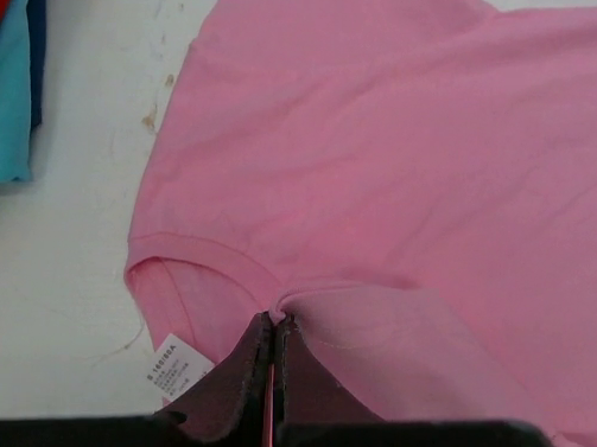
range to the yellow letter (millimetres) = Can't see any yellow letter.
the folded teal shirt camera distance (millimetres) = 267
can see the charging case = False.
